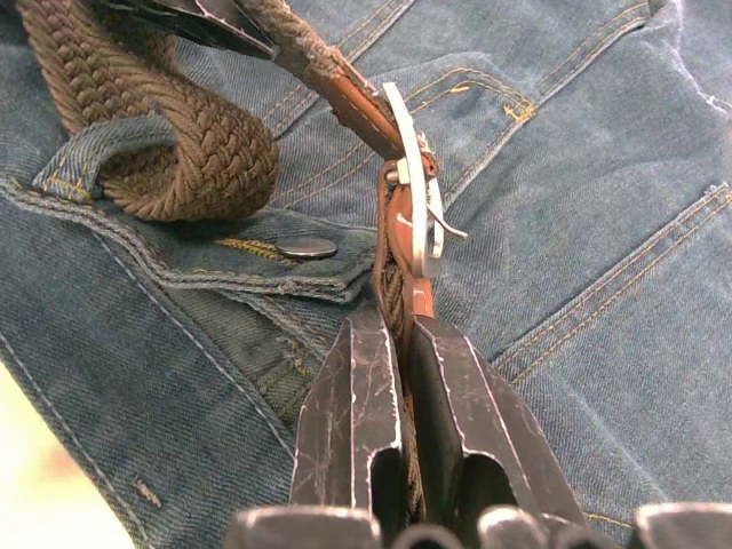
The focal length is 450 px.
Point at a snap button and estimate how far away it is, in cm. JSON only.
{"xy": [307, 245], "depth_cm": 13.7}
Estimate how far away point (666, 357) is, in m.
0.166
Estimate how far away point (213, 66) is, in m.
0.172
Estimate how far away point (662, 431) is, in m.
0.152
